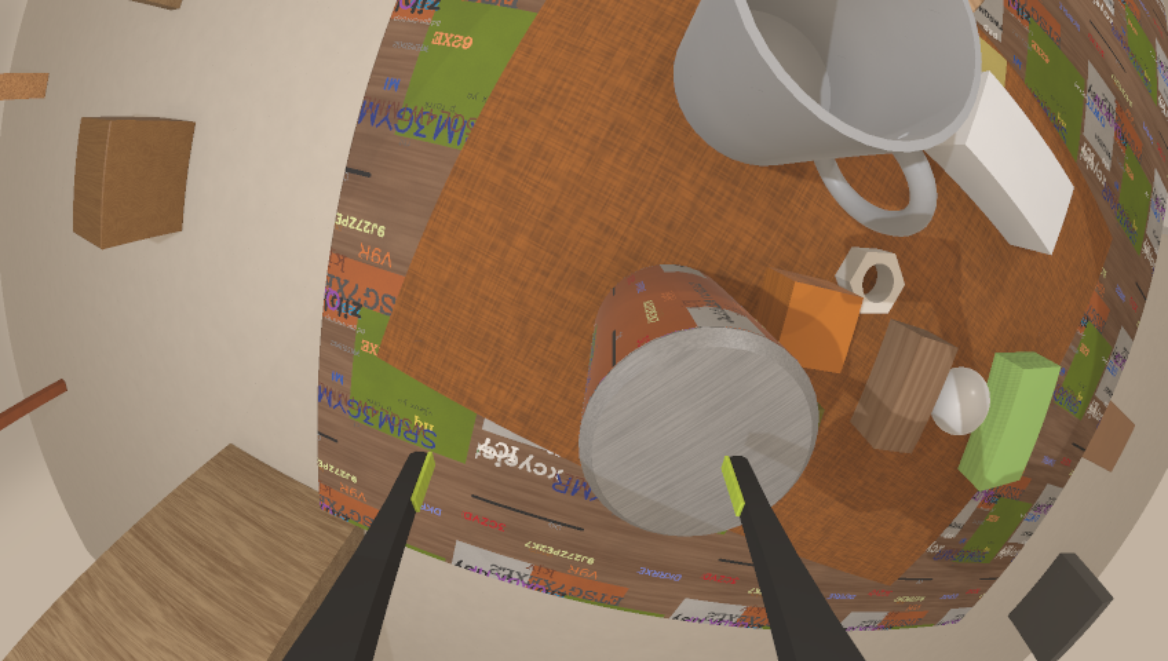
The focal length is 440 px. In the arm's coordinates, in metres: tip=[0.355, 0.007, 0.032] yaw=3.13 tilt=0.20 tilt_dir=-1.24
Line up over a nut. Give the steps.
Nut: pixel (883, 284)
Where the gripper would land: (584, 420)
Error right in the image ≈ 0.156 m
Error up in the image ≈ 0.027 m
Image right, in the arm's axes = (cos(yaw), sin(yaw)) = (cos(3.13), sin(3.13)) = (-1.000, 0.012)
Image up, in the arm's axes = (-sin(yaw), cos(yaw)) = (-0.012, -1.000)
Move = error right × image right + error up × image up = 0.156 × (-1.000, 0.012) + 0.027 × (-0.012, -1.000) = (-0.156, -0.025) m
New position = tip + move = (0.355, 0.007) + (-0.156, -0.025) = (0.199, -0.018) m
Length of the move = √((-0.156)² + (-0.025)²) = 0.158 m
Lined up already (within 0.02 m)? 0.158 ≥ 0.02, so no
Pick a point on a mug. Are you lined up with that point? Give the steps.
Mug: pixel (847, 73)
Where the gripper would land: (584, 420)
Error right in the image ≈ 0.116 m
Error up in the image ≈ 0.129 m
Image right, in the arm's axes = (cos(yaw), sin(yaw)) = (cos(3.13), sin(3.13)) = (-1.000, 0.012)
Image up, in the arm's axes = (-sin(yaw), cos(yaw)) = (-0.012, -1.000)
Move = error right × image right + error up × image up = 0.116 × (-1.000, 0.012) + 0.129 × (-0.012, -1.000) = (-0.118, -0.128) m
New position = tip + move = (0.355, 0.007) + (-0.118, -0.128) = (0.237, -0.121) m
Length of the move = √((-0.118)² + (-0.128)²) = 0.174 m
Lined up (within 0.02 m)? 0.174 ≥ 0.02, so no
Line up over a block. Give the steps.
Block: pixel (902, 387)
Where the gripper would land: (584, 420)
Error right in the image ≈ 0.166 m
Error up in the image ≈ -0.024 m (measured in the arm's xy plane; from this camera angle, the point appears above the landing spot)
Image right, in the arm's axes = (cos(yaw), sin(yaw)) = (cos(3.13), sin(3.13)) = (-1.000, 0.012)
Image up, in the arm's axes = (-sin(yaw), cos(yaw)) = (-0.012, -1.000)
Move = error right × image right + error up × image up = 0.166 × (-1.000, 0.012) + (-0.024) × (-0.012, -1.000) = (-0.166, 0.026) m
New position = tip + move = (0.355, 0.007) + (-0.166, 0.026) = (0.189, 0.033) m
Length of the move = √((-0.166)² + 0.026²) = 0.168 m
Lined up already (within 0.02 m)? 0.168 ≥ 0.02, so no
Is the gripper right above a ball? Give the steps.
Ball: pixel (962, 402)
Where the gripper would land: (584, 420)
Error right in the image ≈ 0.216 m
Error up in the image ≈ -0.032 m (measured in the arm's xy plane; from this camera angle, the point appears above the landing spot)
Image right, in the arm's axes = (cos(yaw), sin(yaw)) = (cos(3.13), sin(3.13)) = (-1.000, 0.012)
Image up, in the arm's axes = (-sin(yaw), cos(yaw)) = (-0.012, -1.000)
Move = error right × image right + error up × image up = 0.216 × (-1.000, 0.012) + (-0.032) × (-0.012, -1.000) = (-0.216, 0.035) m
New position = tip + move = (0.355, 0.007) + (-0.216, 0.035) = (0.139, 0.042) m
Length of the move = √((-0.216)² + 0.035²) = 0.219 m
Lined up (within 0.02 m)? 0.219 ≥ 0.02, so no
